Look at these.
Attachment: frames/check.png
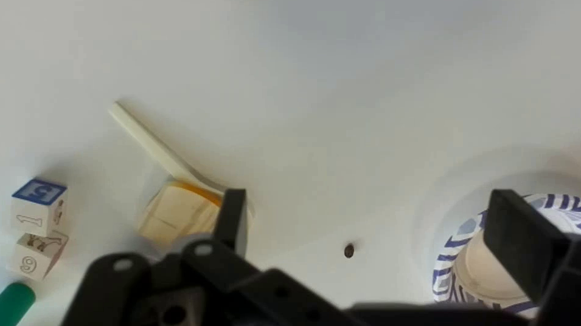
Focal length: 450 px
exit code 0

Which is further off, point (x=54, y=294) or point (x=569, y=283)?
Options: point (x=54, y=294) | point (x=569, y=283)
point (x=54, y=294)

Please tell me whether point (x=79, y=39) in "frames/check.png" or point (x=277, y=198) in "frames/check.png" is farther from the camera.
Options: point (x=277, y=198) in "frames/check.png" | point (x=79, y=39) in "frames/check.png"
point (x=277, y=198) in "frames/check.png"

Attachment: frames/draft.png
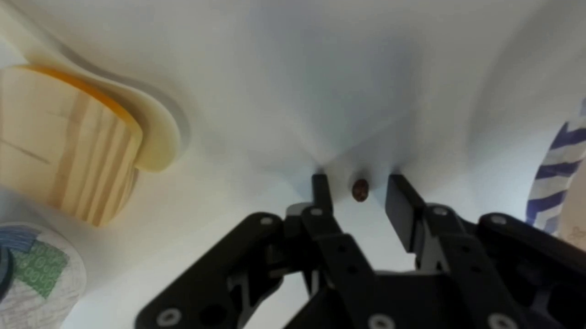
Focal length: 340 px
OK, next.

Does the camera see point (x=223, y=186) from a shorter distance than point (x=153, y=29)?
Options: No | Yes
No

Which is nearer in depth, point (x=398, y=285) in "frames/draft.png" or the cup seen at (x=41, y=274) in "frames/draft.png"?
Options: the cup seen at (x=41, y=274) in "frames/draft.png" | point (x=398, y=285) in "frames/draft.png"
point (x=398, y=285) in "frames/draft.png"

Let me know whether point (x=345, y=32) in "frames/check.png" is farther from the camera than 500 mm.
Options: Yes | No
No

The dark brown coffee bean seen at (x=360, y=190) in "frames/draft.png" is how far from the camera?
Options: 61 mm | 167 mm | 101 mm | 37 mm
167 mm

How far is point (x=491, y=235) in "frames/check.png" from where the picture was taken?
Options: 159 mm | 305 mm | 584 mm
159 mm

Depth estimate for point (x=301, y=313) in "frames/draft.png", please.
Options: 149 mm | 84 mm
84 mm

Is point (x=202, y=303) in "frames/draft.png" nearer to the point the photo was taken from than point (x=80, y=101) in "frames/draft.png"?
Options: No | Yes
Yes

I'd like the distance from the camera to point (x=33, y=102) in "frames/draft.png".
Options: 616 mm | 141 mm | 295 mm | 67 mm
141 mm

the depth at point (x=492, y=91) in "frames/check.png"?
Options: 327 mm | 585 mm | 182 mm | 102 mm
327 mm

